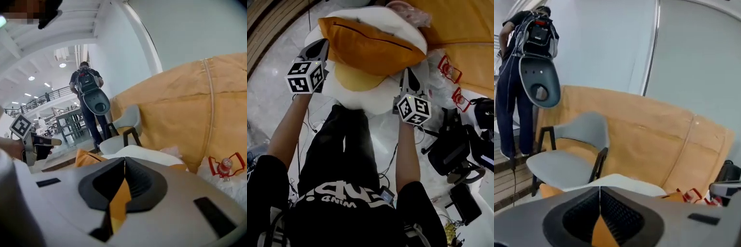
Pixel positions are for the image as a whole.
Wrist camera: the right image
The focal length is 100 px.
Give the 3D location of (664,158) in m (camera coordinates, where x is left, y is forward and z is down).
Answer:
(-0.368, 0.718, 0.258)

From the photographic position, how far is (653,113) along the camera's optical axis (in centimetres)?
73.6

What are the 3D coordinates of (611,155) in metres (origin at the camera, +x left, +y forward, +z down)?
(0.043, 0.832, 0.276)

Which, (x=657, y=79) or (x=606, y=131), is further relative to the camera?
(x=657, y=79)

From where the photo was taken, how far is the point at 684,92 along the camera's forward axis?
0.858 metres

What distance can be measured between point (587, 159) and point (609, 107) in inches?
20.90

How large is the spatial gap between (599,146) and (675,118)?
598 mm

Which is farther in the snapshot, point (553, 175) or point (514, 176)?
point (514, 176)

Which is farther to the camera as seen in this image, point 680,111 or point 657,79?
point 657,79

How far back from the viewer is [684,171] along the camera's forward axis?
672 mm

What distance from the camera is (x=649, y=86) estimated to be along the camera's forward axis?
944 millimetres

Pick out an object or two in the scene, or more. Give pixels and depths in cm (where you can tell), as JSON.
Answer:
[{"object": "standing person", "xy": [507, 99], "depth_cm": 51.9}, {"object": "grey chair", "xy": [571, 152]}]

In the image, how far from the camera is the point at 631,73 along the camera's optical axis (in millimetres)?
811

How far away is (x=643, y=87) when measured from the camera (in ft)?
2.918

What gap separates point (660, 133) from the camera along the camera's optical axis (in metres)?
0.725

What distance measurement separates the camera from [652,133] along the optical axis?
740mm

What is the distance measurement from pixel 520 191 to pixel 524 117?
680 mm

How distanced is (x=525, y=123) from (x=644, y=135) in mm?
1074
